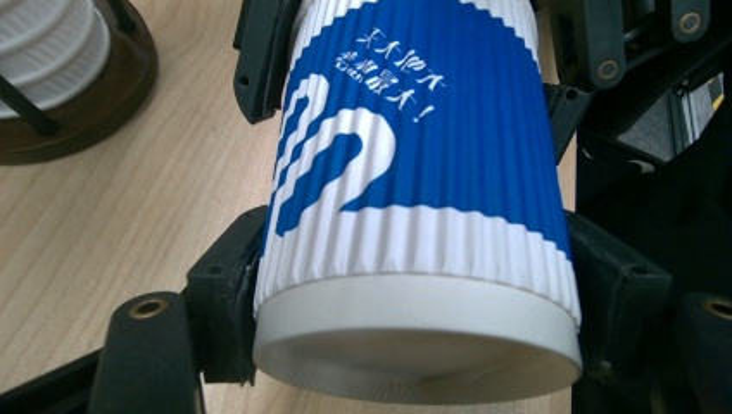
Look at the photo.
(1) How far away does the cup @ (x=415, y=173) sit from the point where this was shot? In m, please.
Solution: Approx. 0.056 meters
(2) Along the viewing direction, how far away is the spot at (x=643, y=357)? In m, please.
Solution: Approx. 0.066 meters
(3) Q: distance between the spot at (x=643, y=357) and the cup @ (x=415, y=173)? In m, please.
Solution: Approx. 0.053 meters
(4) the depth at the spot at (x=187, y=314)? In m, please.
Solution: Approx. 0.063 meters
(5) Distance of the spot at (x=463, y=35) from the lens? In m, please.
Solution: Approx. 0.067 meters
